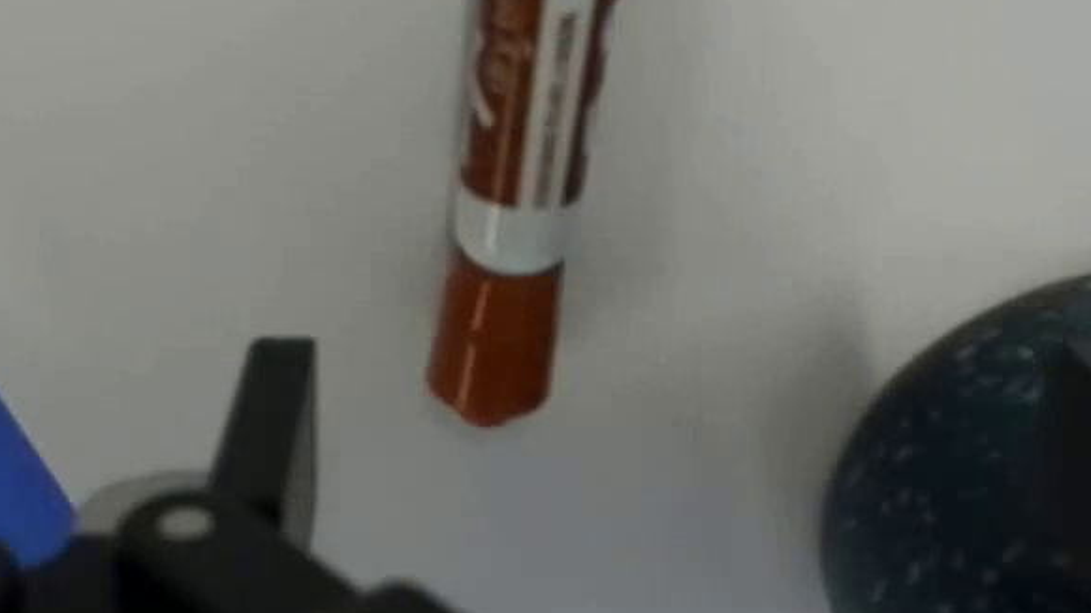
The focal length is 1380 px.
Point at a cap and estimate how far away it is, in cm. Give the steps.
Position in the image: (488, 375)
Opposite edges: (437, 333), (553, 351)
Size in the image = √((553 − 437)² + (351 − 333)²) = 117 px
Actual size ≈ 1.7 cm
Depth = focal length × actual size / size in the image = 1380 × 1.7 / 117 = 20.1 cm
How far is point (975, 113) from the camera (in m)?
0.190
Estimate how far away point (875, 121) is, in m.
0.190
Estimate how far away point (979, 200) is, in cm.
19.7
